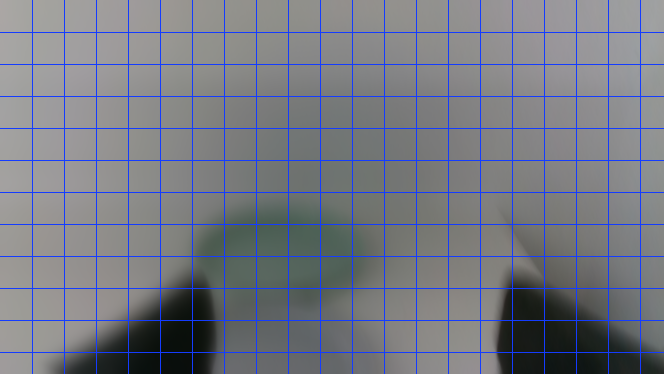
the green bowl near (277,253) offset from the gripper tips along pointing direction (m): 0.382
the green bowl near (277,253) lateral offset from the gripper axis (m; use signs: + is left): 0.072
